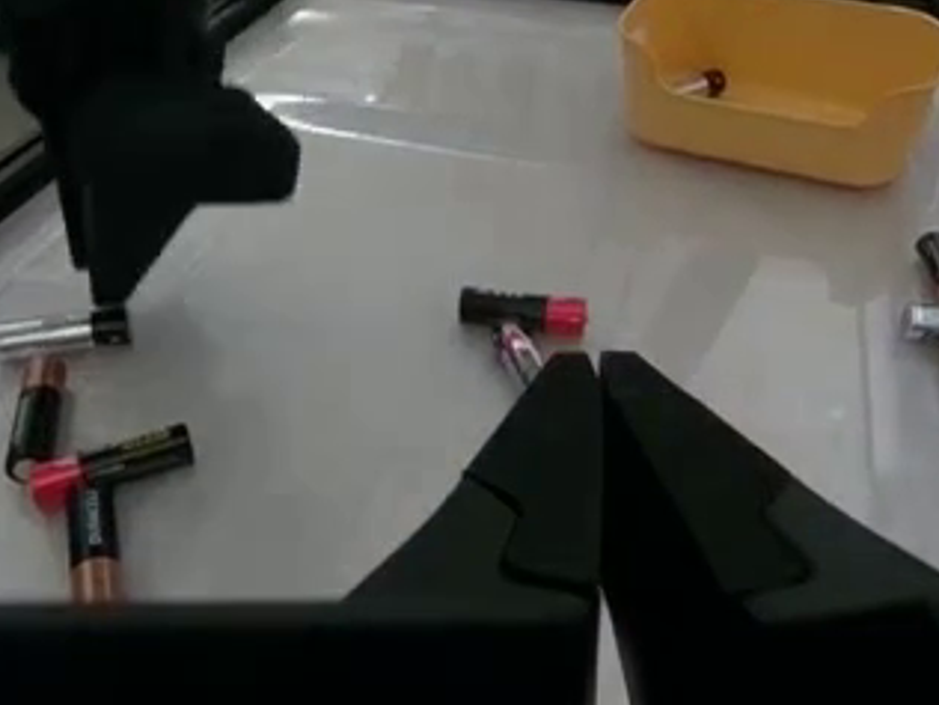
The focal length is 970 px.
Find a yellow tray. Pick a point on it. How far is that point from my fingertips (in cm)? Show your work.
Where the fingertips would meet: pixel (589, 397), depth ≈ 11.0 cm
Yellow tray: pixel (833, 60), depth ≈ 51.3 cm
Forward = object depth - fingertip depth = 51.3 - 11.0 = 40.3 cm
Right of the fingertips ≈ 16.8 cm
Down from the fingertips ≈ -10.9 cm
Distance = √(forward² + right² + down²) = √(40.3² + 16.8² + (-10.9)²) = 45.0 cm
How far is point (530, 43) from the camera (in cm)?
60.7
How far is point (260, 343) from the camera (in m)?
0.364
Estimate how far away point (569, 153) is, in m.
0.490
